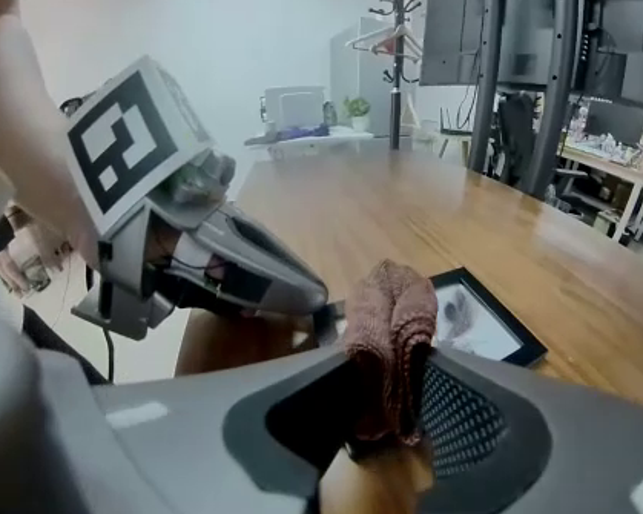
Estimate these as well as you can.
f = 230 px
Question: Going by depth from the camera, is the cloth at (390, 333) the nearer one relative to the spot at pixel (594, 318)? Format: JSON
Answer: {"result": true}

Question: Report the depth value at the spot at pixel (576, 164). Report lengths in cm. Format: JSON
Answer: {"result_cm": 146.8}

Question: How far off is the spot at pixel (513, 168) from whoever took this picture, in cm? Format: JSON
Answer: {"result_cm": 103.0}

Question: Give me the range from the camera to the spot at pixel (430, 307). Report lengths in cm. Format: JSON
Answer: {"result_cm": 9.9}

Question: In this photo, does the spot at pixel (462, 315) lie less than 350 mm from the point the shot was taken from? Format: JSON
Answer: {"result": true}

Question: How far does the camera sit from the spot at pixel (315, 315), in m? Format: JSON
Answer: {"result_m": 0.190}

